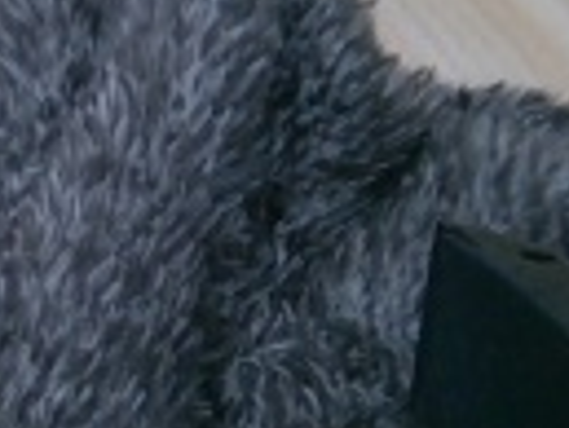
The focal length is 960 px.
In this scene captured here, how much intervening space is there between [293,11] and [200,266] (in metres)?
0.034

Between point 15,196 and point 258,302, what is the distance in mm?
34

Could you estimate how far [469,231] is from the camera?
0.094m

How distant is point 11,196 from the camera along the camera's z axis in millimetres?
122

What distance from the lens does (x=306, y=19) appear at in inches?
4.80

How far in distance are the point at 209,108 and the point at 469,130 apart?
1.18 inches

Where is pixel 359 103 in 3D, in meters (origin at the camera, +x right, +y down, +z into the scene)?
(0.008, -0.013, 0.121)

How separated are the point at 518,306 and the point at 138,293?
0.040 metres

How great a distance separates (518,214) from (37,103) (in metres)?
0.064

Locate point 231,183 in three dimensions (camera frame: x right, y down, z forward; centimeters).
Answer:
(-0.7, -0.4, 11.6)

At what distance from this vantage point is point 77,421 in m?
0.098

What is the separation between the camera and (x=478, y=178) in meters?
0.109

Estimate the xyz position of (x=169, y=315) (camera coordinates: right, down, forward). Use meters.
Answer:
(-0.013, 0.011, 0.107)

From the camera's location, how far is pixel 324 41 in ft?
0.399

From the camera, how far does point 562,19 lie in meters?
0.159

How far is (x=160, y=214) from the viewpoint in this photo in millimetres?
110

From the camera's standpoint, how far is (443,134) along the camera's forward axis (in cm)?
12.3
